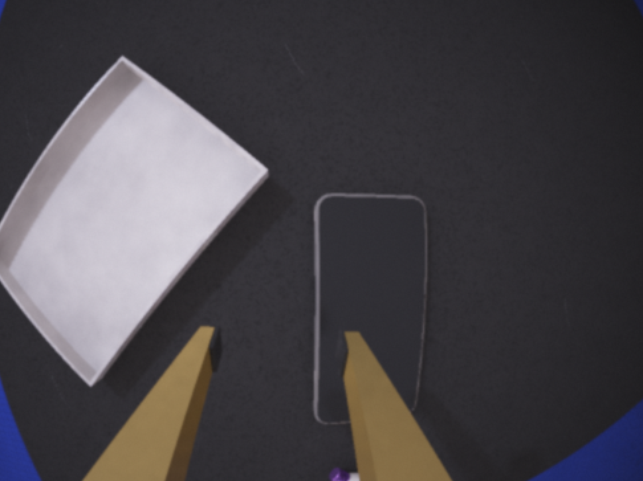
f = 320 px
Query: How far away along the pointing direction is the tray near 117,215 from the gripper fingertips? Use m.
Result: 0.085 m or so.
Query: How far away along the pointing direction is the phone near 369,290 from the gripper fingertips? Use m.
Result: 0.068 m or so.
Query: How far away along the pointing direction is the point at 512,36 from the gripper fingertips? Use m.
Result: 0.171 m or so.
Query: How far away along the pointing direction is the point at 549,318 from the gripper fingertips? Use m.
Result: 0.071 m or so.
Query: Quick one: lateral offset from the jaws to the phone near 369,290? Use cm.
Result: Something like 5.6 cm right.
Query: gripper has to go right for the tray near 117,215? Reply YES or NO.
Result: NO
